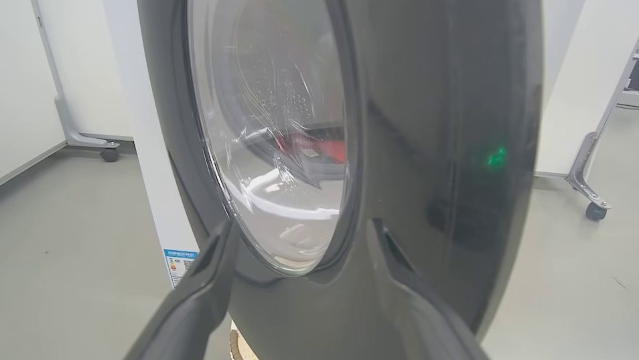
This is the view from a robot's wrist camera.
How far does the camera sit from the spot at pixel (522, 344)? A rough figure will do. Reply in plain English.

Roughly 629 mm from the viewpoint.

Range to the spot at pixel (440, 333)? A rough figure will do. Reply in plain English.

About 69 mm from the camera.

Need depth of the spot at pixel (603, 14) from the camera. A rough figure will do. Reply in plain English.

Around 907 mm.

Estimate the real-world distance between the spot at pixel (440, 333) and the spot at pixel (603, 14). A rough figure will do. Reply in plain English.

I'd say 1214 mm.

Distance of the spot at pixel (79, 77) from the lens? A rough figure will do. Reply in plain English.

Approximately 1041 mm.

